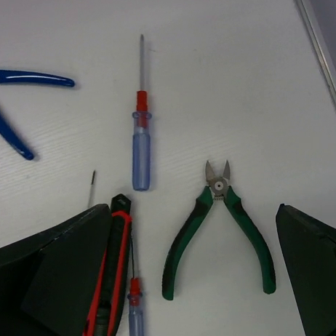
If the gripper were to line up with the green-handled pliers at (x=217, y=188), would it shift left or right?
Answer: Right for the green-handled pliers at (x=217, y=188).
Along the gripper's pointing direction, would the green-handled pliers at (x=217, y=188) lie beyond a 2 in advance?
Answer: yes
